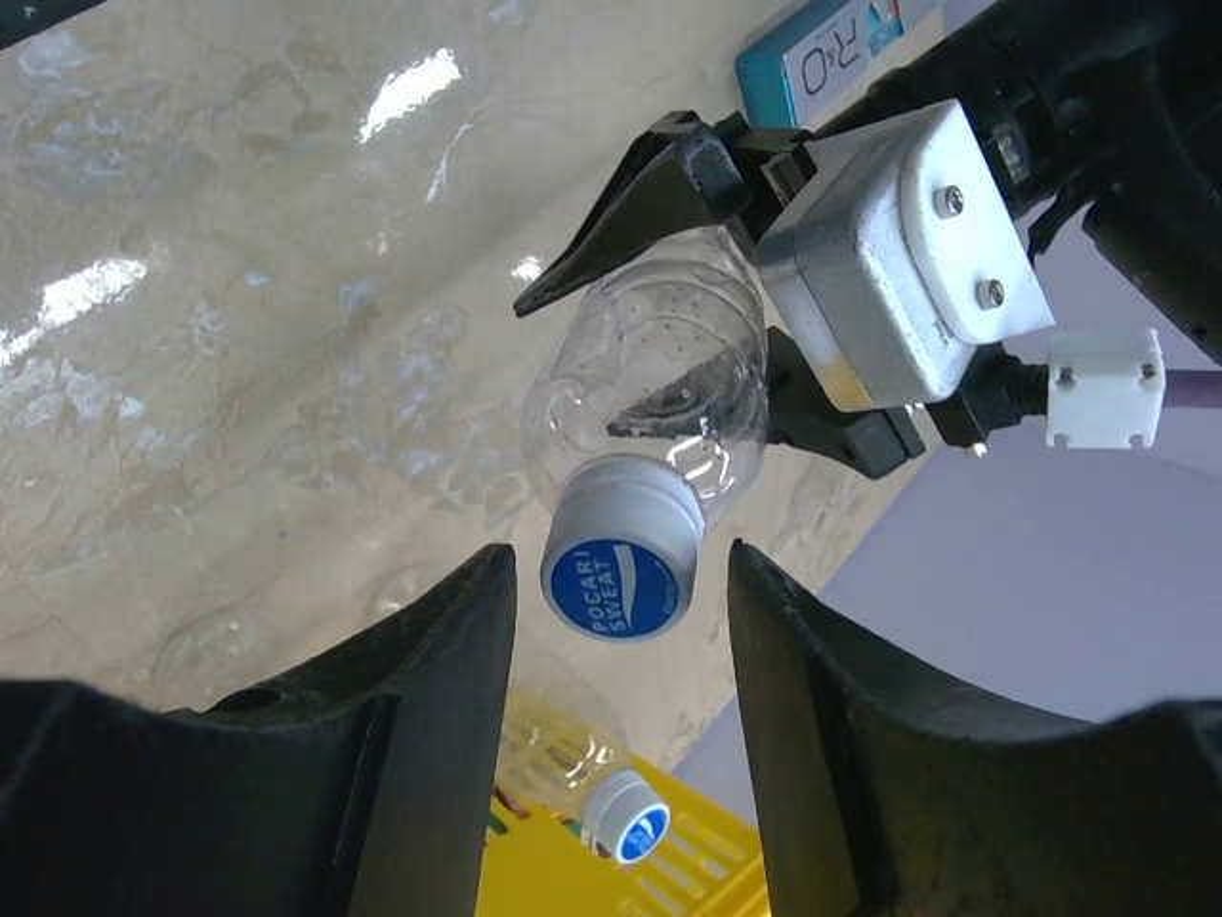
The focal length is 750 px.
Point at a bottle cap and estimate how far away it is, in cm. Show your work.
Location: (621, 553)
Endpoints: (605, 636), (641, 457)
Size in pixels = √((641 - 605)² + (636 - 457)²) = 183 px
Actual size ≈ 3.7 cm
Distance = focal length · actual size / size in pixels = 750 · 3.7 / 183 = 15.2 cm
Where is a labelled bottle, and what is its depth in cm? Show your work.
Location: (646, 411)
Endpoints: (526, 438), (766, 430)
Size in pixels = √((766 - 526)² + (438 - 430)²) = 240 px
Actual size ≈ 5.7 cm
Distance = focal length · actual size / size in pixels = 750 · 5.7 / 240 = 17.8 cm
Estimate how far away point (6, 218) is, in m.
0.273
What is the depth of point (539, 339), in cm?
45.6
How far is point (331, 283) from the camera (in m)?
0.360
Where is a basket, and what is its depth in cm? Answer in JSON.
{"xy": [707, 870], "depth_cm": 38.3}
